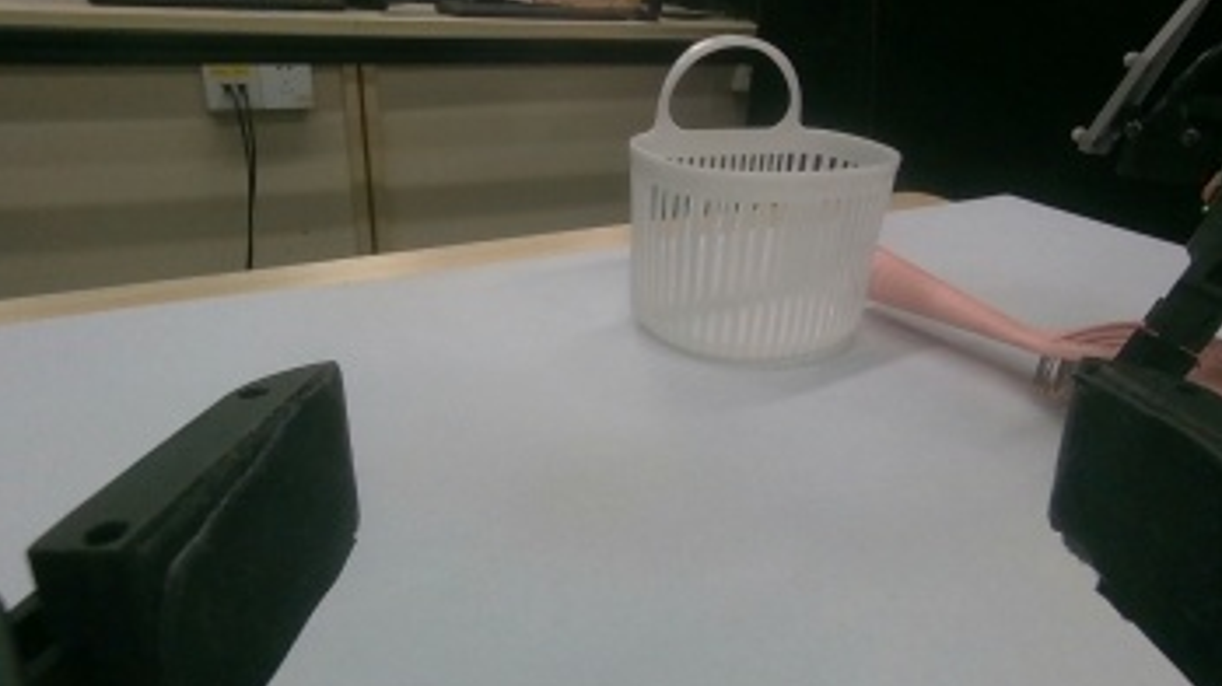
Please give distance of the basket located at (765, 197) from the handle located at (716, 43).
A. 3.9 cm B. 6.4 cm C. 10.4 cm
C.
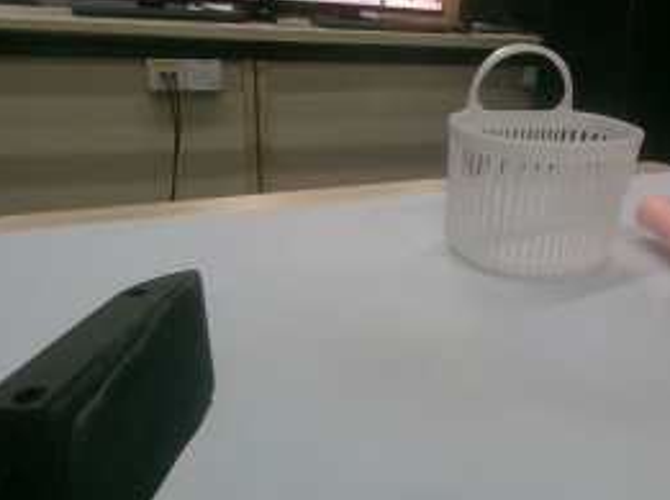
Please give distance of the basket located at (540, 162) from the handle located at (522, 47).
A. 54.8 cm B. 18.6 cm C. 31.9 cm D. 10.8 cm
D.
